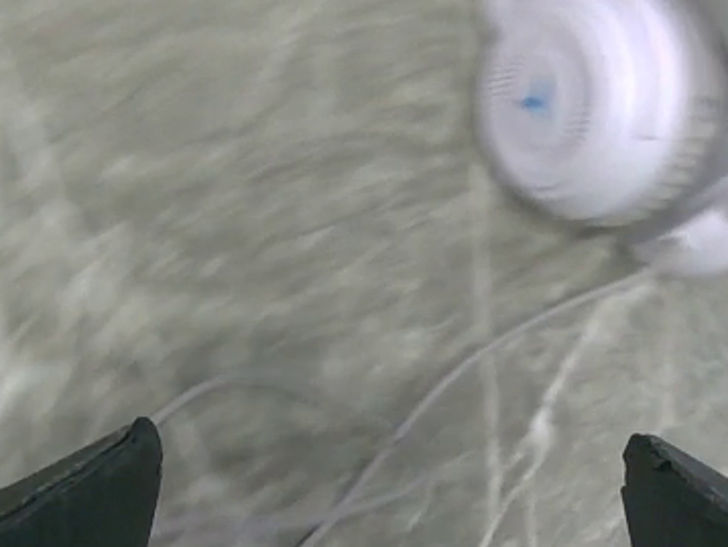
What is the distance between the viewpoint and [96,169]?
0.305m

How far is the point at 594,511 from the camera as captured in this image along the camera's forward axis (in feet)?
1.194

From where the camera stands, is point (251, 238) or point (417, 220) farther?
point (417, 220)

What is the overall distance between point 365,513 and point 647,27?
21.7 cm

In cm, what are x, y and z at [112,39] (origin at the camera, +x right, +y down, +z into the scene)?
(-9.4, -8.8, 31.8)

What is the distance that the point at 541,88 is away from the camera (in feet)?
1.062

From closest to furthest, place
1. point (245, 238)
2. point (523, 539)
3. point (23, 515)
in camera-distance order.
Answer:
point (23, 515) < point (245, 238) < point (523, 539)

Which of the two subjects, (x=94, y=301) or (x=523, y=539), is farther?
(x=523, y=539)

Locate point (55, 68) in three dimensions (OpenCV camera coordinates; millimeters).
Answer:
(-112, -74, 307)

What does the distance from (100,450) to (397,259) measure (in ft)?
0.759

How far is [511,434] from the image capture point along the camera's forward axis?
0.353 meters

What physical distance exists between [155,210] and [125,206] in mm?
11

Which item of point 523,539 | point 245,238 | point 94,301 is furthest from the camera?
point 523,539

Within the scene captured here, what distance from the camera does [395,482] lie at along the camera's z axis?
0.327m

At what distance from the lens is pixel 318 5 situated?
356mm

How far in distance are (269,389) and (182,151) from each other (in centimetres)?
9.8

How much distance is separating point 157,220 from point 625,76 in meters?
0.182

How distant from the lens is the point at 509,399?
0.356 metres

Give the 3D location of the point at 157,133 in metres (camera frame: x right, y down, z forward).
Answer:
(-0.078, -0.053, 0.317)

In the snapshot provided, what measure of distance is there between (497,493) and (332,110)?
0.595 ft

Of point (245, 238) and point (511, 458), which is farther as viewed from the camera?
point (511, 458)

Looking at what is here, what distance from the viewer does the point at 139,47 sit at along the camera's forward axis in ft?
1.053

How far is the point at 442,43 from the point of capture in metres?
0.379
